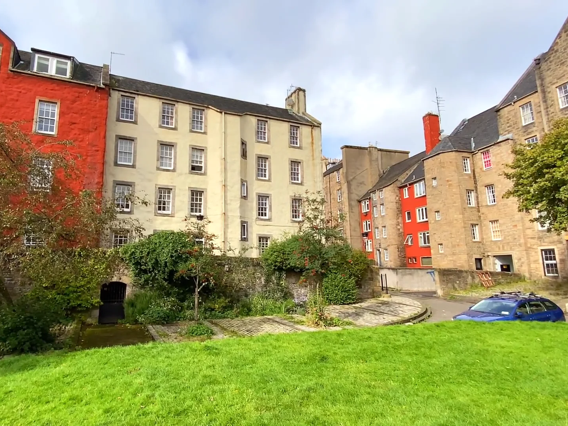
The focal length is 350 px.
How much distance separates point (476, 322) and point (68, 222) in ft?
42.4

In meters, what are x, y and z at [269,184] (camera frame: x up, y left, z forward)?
(2.26, 1.23, 27.53)

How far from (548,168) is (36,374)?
2356cm

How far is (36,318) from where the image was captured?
9.08m

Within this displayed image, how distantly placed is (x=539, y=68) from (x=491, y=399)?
31.6 m

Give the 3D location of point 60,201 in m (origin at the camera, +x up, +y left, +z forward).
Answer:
(0.36, 7.11, 10.42)

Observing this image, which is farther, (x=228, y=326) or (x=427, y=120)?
(x=427, y=120)

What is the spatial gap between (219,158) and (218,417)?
72.9 feet

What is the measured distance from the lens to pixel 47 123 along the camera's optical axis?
64.6 ft

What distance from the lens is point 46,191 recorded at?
384 inches

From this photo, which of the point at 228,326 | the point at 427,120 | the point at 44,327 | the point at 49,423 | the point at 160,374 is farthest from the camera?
the point at 427,120

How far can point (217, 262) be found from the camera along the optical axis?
1601 centimetres

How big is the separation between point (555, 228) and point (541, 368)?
634 inches

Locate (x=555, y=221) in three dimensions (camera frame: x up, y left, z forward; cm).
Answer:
(-42, -1403, 1988)

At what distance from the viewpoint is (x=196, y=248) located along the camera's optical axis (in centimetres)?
1504

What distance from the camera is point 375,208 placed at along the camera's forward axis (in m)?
45.4

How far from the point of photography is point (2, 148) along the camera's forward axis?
8900mm

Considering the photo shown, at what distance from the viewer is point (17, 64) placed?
66.1 feet

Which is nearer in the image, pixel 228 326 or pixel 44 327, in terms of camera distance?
pixel 44 327

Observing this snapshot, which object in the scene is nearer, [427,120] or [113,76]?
[113,76]

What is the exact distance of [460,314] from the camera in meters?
13.9

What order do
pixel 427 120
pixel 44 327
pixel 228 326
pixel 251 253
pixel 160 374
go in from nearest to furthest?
pixel 160 374 < pixel 44 327 < pixel 228 326 < pixel 251 253 < pixel 427 120

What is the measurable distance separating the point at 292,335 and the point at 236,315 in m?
7.10
